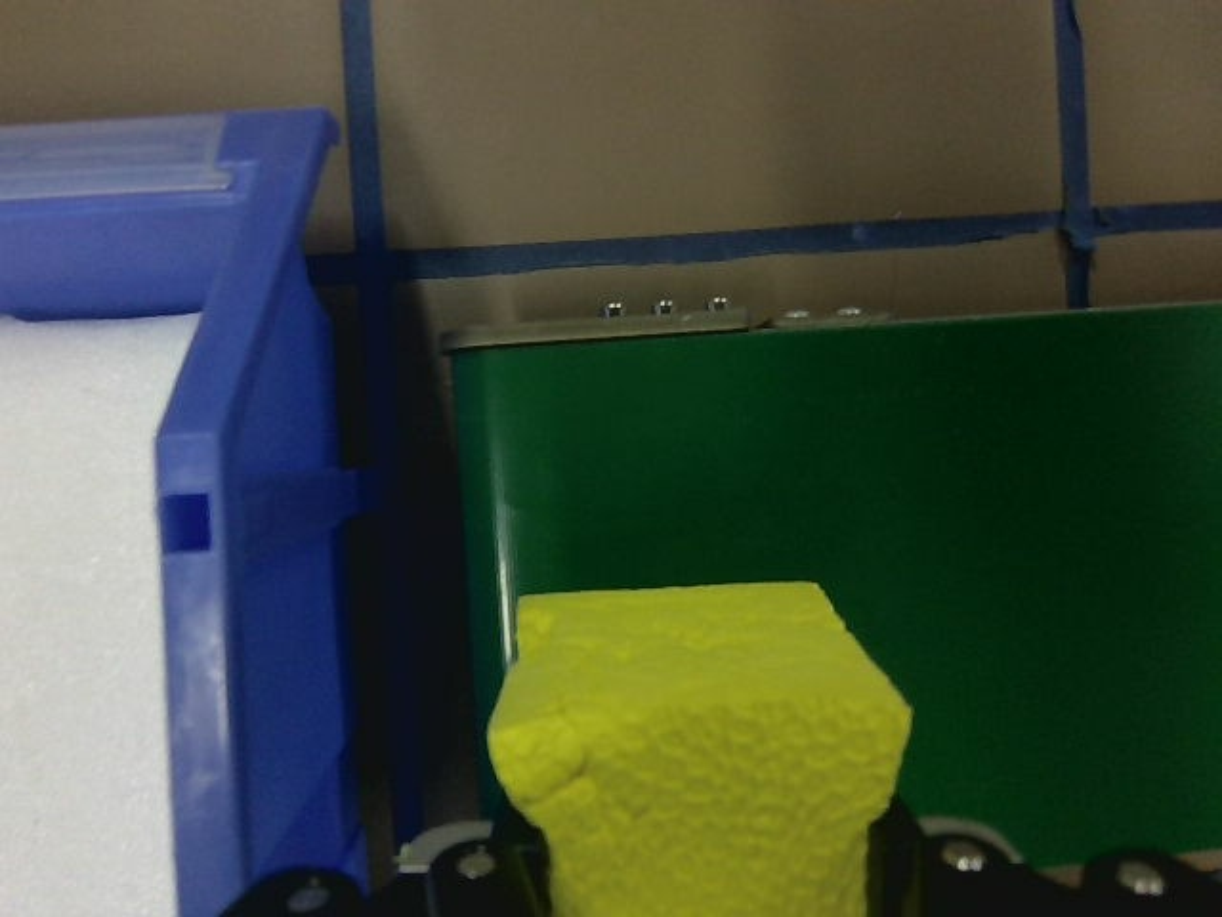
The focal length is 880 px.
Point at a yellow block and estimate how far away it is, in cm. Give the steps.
Location: (699, 746)
Edges: (489, 749), (905, 749)
Apparent size = 905 − 489 = 416 px
Physical size ≈ 5.8 cm
Distance = focal length × physical size / apparent size = 880 × 5.8 / 416 = 12.3 cm
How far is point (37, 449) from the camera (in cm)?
26.9
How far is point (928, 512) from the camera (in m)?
0.231
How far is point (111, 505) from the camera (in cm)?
27.0
